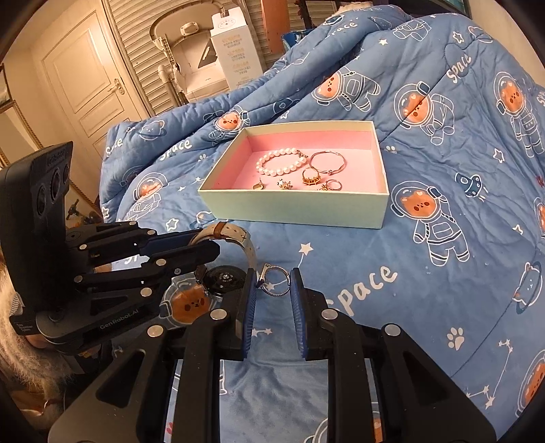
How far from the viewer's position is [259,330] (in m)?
0.16

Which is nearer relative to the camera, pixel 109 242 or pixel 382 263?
pixel 109 242

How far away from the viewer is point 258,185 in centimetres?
27.9

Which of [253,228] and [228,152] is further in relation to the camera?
[228,152]

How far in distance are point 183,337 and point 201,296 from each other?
126mm

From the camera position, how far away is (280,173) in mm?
283

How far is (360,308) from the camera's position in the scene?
15.0 centimetres

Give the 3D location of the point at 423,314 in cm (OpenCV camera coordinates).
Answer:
(12.6, 7.8, 12.7)

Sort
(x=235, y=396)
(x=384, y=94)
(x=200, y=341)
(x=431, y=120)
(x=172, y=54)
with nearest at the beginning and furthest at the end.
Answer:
(x=200, y=341), (x=235, y=396), (x=431, y=120), (x=384, y=94), (x=172, y=54)

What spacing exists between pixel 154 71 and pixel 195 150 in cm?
124.3

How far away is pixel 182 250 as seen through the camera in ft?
0.45

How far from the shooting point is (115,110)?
1.44 meters

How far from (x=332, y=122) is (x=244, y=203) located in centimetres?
17.1

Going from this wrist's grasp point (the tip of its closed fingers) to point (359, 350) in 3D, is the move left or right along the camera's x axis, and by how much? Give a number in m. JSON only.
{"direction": "right", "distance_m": 0.029}

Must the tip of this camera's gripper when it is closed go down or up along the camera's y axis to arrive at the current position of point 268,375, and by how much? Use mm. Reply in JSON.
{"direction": "down", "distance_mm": 84}

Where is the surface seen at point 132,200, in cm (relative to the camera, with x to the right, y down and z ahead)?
(-26.0, -3.7, 32.8)

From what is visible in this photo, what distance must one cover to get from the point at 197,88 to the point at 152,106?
460 millimetres

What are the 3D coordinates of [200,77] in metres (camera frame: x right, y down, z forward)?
(-0.451, -0.892, 1.038)

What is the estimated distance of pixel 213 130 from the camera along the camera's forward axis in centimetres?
36.0

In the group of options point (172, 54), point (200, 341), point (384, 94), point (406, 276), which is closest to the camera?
point (200, 341)

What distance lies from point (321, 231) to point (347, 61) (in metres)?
0.35

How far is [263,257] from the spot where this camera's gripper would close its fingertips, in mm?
78

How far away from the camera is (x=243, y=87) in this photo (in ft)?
1.25

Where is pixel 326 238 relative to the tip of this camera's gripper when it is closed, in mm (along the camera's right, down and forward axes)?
(53, -18, 73)

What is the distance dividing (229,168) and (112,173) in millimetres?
282

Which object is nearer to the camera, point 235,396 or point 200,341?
point 200,341

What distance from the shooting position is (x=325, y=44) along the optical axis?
0.899 feet
